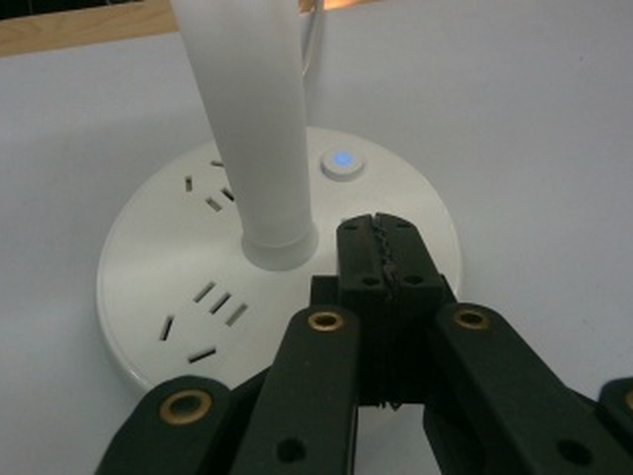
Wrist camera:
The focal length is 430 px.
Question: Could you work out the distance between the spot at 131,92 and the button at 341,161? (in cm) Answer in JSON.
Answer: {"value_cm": 14.7}

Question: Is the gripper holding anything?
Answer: No, its jaws look closed and empty.

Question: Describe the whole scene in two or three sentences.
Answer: A black robotic gripper reaches in from the bottom of the view over a round white base that sits on a pale, plain surface. A white column rises from the base, which also has several socket-like slots and a small button with a glowing blue center. A strip of light wood and a cable are visible near the top.

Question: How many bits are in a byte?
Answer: Eight

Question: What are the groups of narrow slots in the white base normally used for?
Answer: They look like power outlets, which are used for plugging in electrical devices.

